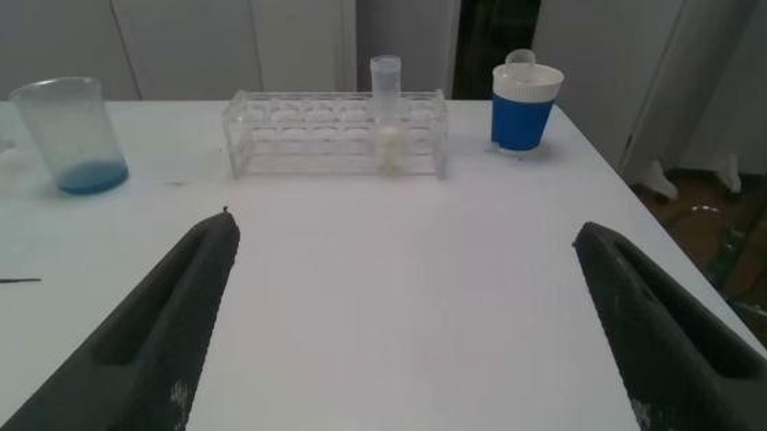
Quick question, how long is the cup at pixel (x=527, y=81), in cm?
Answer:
Judging from the image, the cup at pixel (x=527, y=81) is about 10.6 cm long.
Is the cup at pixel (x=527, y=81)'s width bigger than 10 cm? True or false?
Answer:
False
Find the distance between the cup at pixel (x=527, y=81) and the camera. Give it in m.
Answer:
Seen from the camera, the cup at pixel (x=527, y=81) lies at a depth of 0.501 m.
